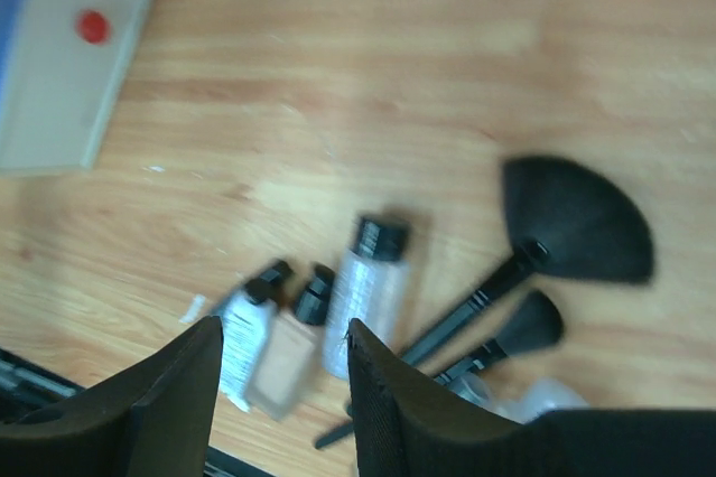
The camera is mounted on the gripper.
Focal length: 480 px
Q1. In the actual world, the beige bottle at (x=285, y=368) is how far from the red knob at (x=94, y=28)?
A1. 9.6 in

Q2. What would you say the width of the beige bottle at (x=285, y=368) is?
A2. 1.2 in

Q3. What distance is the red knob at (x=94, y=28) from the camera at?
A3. 11.9 in

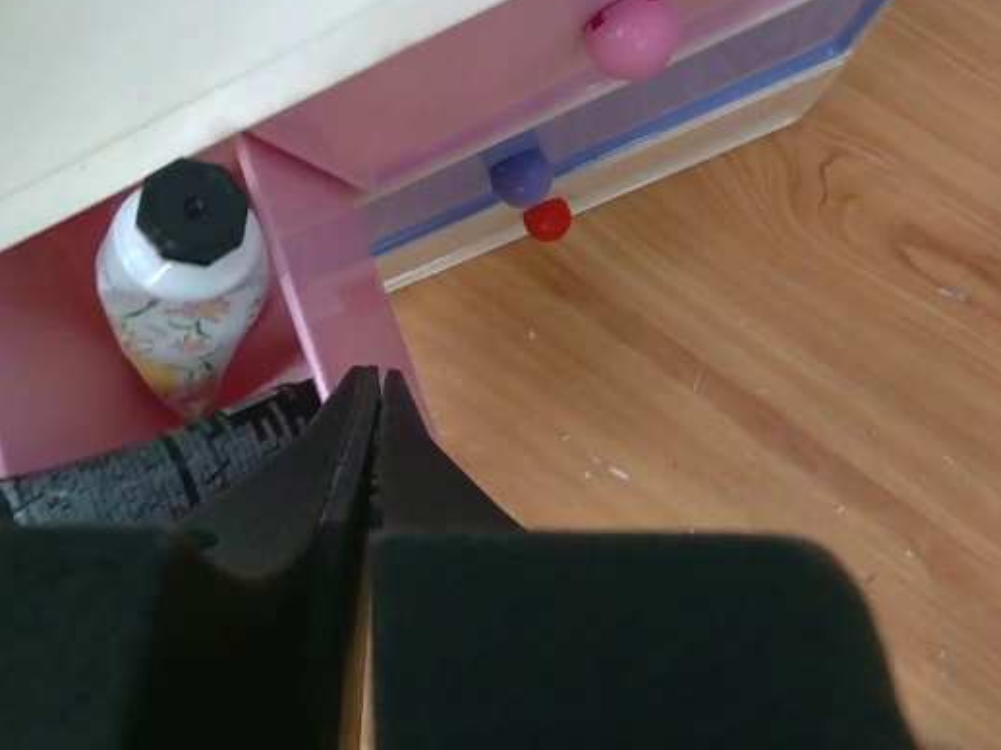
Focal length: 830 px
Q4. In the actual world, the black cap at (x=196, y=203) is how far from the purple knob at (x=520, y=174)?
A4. 5.4 in

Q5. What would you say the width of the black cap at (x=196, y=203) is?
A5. 0.7 in

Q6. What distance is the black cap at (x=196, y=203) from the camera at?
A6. 5.5 in

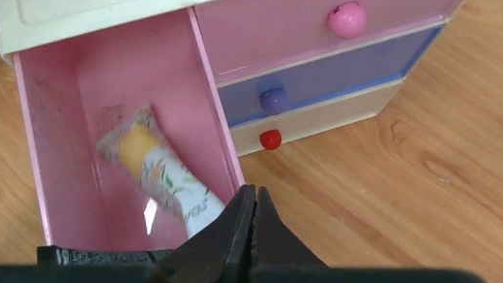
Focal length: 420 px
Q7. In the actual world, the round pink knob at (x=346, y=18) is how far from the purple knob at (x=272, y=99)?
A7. 3.5 in

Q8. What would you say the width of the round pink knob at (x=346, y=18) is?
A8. 0.8 in

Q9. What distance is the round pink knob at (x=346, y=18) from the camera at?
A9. 8.1 in

